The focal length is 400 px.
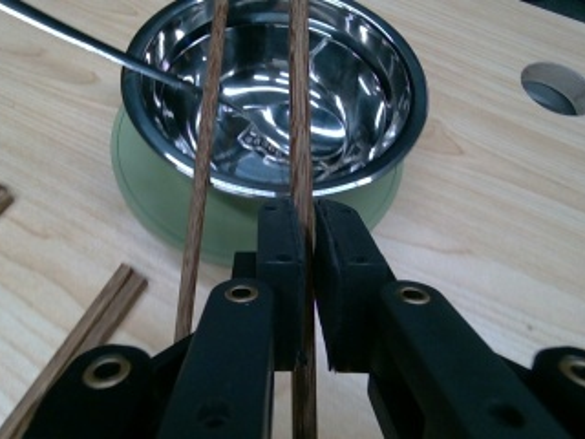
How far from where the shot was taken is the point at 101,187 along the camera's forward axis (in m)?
0.20

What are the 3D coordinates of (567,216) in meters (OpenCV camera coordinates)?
(0.150, -0.001, 0.223)

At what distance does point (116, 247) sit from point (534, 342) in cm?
19.9

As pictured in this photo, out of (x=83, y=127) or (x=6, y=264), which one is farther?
(x=83, y=127)

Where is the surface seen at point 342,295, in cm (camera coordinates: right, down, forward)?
(0.9, 1.4, 7.4)

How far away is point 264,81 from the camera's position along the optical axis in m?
0.22

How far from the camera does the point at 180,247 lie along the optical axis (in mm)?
185

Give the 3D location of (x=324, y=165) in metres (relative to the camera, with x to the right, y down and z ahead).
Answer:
(0.015, -0.026, 0.195)

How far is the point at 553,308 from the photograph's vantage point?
19.6 cm

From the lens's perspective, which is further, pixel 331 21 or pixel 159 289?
pixel 331 21

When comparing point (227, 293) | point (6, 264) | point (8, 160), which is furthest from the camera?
point (8, 160)

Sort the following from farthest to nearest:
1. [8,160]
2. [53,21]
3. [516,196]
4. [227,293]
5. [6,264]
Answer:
[516,196] → [8,160] → [6,264] → [53,21] → [227,293]

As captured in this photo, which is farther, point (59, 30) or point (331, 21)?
point (331, 21)

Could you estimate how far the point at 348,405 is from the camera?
6.47 inches

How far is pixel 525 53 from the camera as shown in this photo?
0.29 m

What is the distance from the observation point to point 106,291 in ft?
0.55

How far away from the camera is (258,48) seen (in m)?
0.22

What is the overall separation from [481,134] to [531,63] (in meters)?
0.09

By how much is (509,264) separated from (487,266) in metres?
0.01

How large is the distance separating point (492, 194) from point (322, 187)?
124 mm

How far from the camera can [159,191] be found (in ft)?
0.65

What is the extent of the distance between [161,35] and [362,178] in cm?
12.0

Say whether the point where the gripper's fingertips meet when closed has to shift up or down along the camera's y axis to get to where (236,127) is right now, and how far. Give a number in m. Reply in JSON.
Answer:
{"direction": "up", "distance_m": 0.056}

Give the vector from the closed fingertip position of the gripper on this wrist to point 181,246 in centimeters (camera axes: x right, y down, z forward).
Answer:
(-5.5, 0.6, 7.2)

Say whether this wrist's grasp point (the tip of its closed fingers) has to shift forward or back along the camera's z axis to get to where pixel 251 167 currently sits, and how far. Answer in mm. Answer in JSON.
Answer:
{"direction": "forward", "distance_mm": 93}

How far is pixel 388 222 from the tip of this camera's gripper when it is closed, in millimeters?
106

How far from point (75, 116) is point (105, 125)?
0.02 metres
